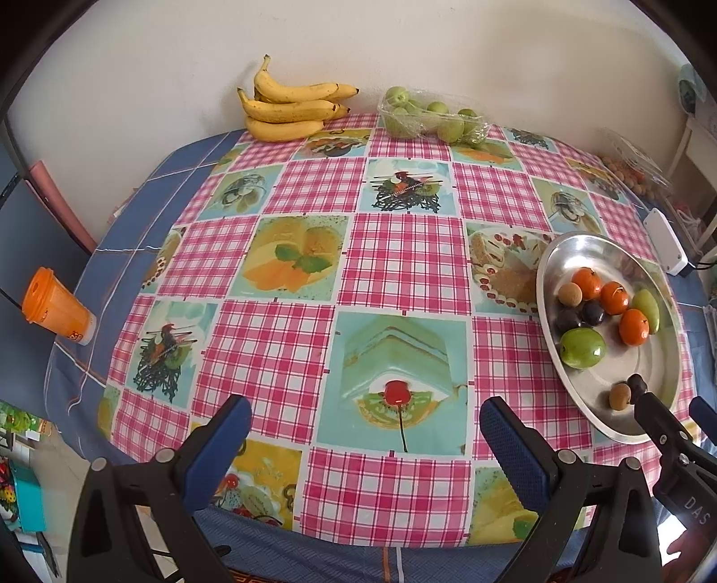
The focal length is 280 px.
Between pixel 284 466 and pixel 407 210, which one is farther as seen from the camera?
pixel 407 210

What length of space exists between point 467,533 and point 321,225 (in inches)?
12.95

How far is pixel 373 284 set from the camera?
0.839 feet

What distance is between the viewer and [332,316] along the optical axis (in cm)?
24.4

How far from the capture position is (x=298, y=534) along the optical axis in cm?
15.5

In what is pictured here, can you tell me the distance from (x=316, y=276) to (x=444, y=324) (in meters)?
0.131

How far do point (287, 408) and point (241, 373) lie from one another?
0.055 m

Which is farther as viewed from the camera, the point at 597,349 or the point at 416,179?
the point at 416,179

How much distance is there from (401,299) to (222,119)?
63.1 centimetres

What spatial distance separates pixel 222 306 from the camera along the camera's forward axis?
10.27 inches

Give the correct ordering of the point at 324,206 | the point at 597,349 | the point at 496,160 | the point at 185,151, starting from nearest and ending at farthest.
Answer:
the point at 597,349, the point at 324,206, the point at 496,160, the point at 185,151

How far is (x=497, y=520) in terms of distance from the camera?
146mm

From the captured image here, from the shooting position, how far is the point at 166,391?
0.219 meters

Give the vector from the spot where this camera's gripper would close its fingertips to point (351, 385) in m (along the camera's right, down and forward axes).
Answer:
(-0.009, 0.020, 0.082)

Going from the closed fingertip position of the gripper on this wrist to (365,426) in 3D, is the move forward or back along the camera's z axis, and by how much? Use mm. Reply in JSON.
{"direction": "forward", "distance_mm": 65}

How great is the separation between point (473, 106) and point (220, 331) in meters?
0.546

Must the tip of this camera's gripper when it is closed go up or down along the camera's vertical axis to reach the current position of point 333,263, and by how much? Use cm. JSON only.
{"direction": "up", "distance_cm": 8.7}

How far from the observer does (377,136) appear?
396mm

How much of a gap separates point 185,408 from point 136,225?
15.83 inches

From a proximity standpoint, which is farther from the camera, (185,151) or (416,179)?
(185,151)

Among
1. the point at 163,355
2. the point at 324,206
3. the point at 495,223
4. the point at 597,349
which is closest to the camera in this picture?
the point at 597,349

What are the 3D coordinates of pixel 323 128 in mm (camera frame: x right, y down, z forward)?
(-76, -357, 433)

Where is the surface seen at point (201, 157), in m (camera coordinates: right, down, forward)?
(-0.354, -0.346, 0.451)

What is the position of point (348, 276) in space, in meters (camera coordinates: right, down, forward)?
(-0.014, -0.037, 0.263)

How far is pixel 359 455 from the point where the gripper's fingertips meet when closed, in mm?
88

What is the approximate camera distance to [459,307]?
23.8 centimetres

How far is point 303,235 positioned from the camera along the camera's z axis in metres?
0.294
